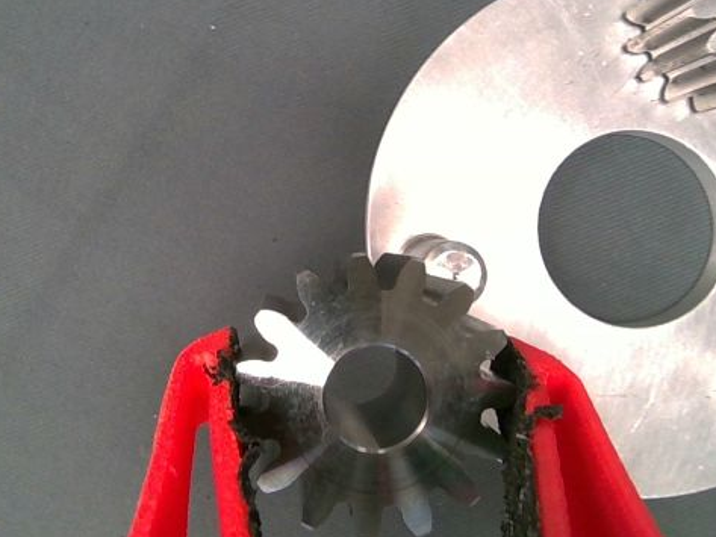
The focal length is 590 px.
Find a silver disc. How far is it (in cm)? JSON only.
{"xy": [533, 79], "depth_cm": 14.4}
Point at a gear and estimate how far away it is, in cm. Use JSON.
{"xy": [406, 381], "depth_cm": 8.4}
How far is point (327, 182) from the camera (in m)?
0.151
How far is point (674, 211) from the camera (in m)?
0.152
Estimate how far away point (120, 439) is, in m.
0.148
